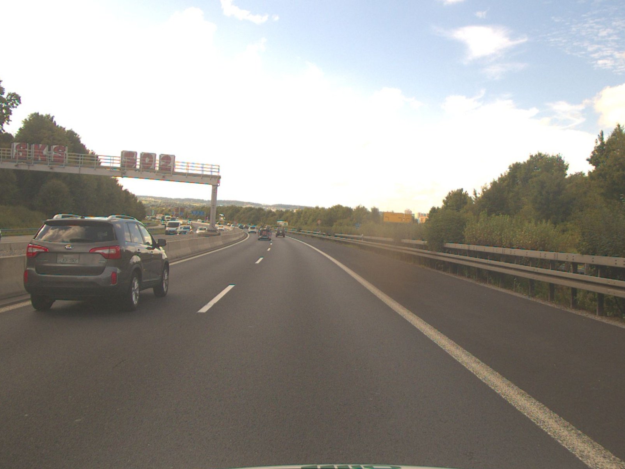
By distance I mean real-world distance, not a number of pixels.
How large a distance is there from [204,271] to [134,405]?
60.2ft

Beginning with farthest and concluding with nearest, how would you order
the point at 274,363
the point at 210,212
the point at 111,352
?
the point at 210,212 > the point at 111,352 > the point at 274,363

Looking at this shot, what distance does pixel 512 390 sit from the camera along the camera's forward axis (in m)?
6.20

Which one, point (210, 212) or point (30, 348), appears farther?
point (210, 212)

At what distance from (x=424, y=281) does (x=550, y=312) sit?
7414mm

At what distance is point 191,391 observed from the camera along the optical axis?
606 centimetres

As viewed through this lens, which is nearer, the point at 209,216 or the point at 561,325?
the point at 561,325

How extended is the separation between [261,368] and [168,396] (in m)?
1.41

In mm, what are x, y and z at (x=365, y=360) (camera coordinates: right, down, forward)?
(639, 1451, 7649)

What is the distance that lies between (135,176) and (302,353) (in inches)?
2296

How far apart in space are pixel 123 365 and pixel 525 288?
14.1 meters

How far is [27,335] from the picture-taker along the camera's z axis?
9058mm

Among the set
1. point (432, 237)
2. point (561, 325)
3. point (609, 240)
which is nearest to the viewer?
point (561, 325)

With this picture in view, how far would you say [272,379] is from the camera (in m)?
6.66

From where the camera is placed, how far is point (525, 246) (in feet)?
66.7

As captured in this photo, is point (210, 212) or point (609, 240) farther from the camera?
point (210, 212)

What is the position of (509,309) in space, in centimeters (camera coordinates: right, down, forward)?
(406, 147, 1295)

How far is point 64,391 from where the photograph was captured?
6064 millimetres

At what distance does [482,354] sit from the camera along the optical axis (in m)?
8.09

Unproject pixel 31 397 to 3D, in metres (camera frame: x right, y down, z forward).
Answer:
(-2.59, 1.43, 5.85)

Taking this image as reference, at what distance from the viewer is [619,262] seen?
12733 millimetres

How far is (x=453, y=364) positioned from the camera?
24.4 ft

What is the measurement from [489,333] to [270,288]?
26.8ft
